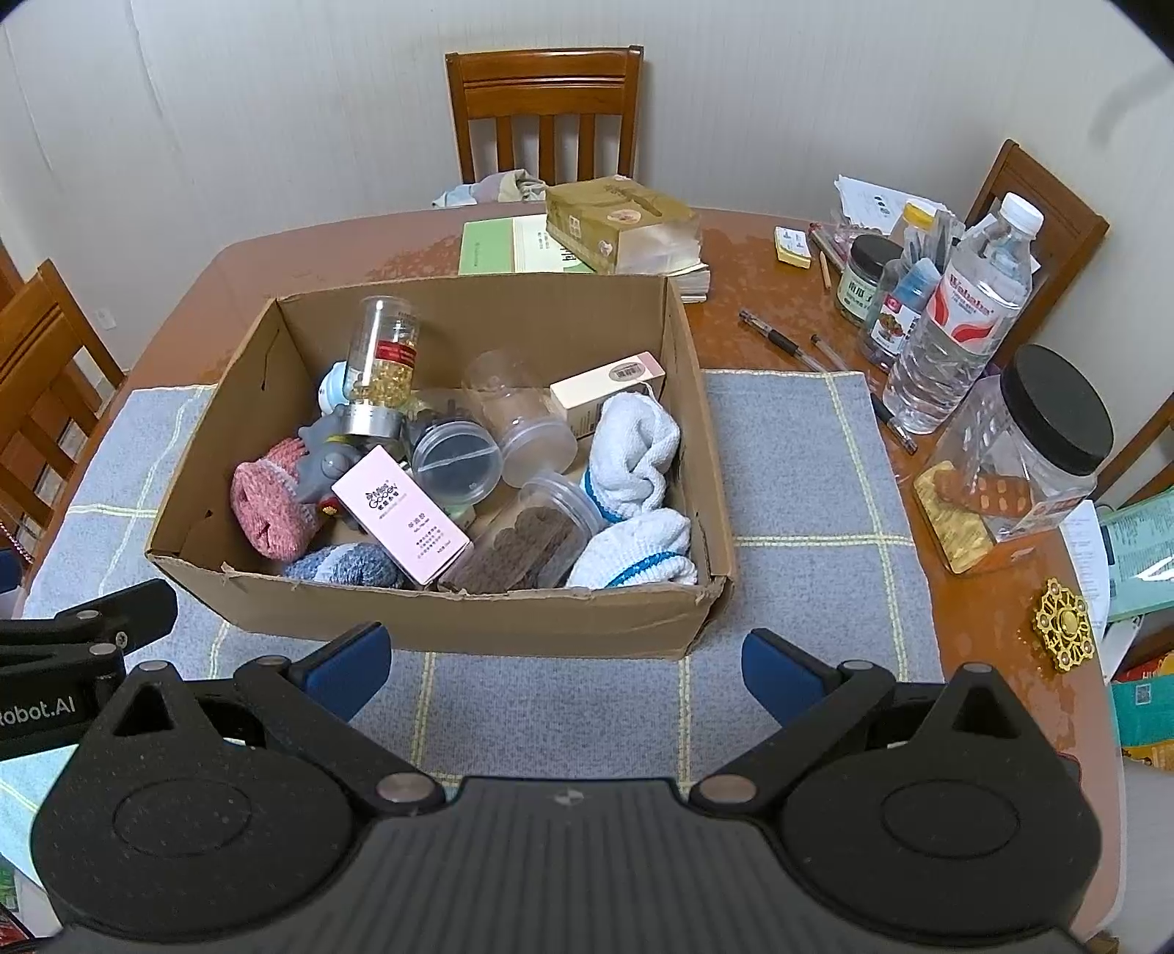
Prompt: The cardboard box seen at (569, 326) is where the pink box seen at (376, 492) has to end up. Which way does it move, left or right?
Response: right

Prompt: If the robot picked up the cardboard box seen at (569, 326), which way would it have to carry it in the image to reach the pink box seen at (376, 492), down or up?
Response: down

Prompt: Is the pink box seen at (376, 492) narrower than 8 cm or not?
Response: Yes.

